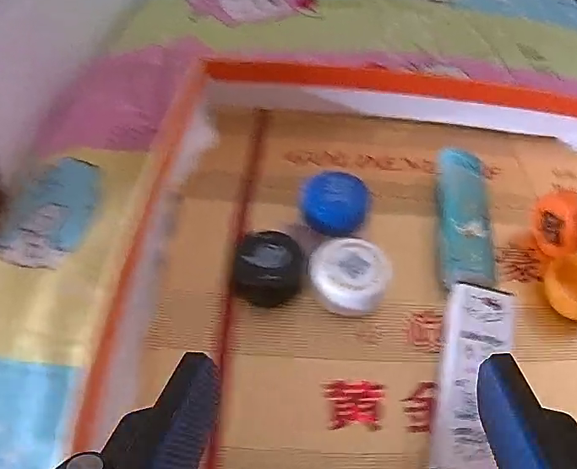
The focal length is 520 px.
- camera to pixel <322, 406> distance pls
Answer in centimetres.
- 17.3 centimetres
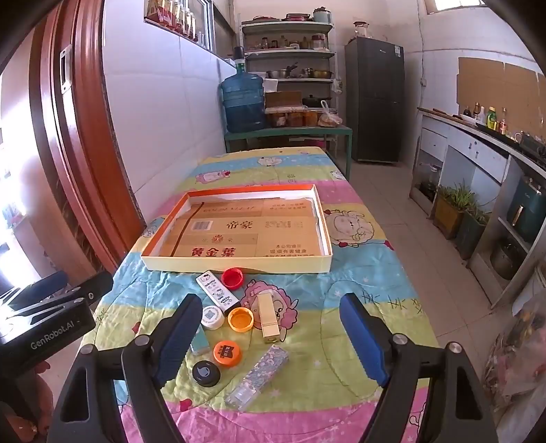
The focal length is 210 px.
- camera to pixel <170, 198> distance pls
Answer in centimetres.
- 55.1 centimetres
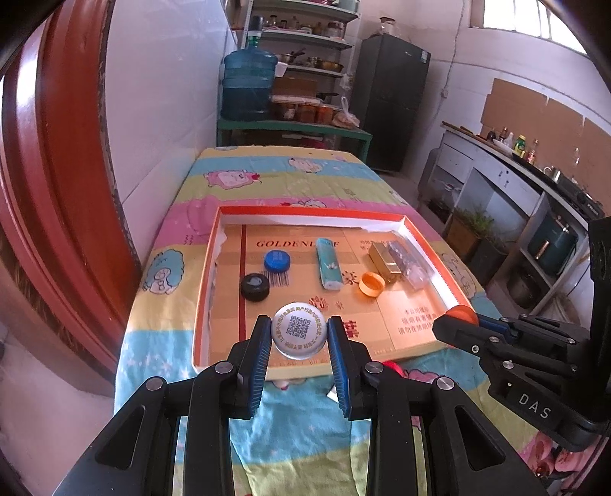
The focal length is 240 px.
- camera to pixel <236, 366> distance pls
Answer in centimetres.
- 8.1 centimetres
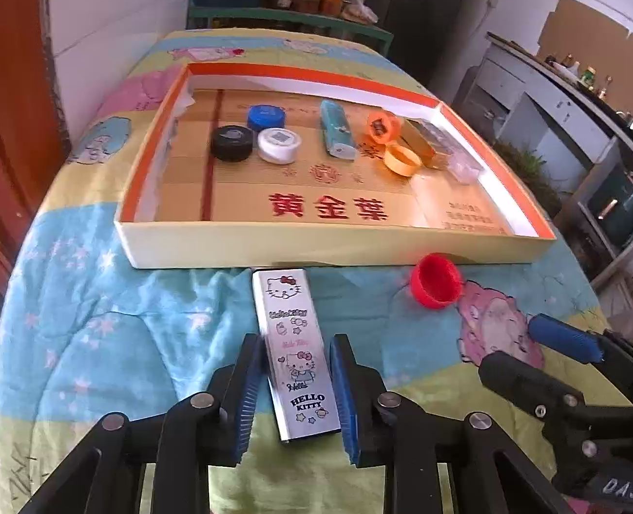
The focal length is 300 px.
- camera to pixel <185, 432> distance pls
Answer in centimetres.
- 6.1 centimetres
